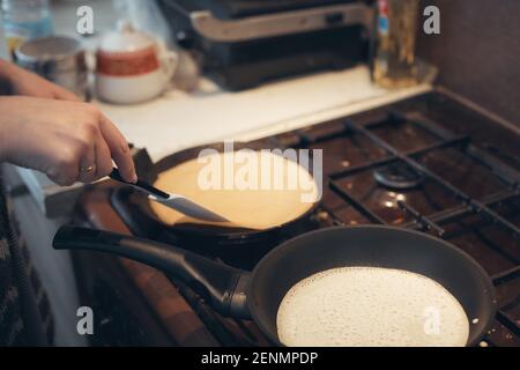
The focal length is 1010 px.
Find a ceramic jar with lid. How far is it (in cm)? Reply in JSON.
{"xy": [132, 66], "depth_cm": 143.3}
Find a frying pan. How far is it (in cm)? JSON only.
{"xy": [306, 264], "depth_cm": 102.3}
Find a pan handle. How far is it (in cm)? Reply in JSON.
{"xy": [170, 264], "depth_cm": 100.6}
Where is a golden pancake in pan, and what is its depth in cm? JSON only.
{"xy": [240, 189], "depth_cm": 119.5}
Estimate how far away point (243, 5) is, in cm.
142.8
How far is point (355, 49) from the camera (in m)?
1.55
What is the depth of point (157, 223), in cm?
110.1
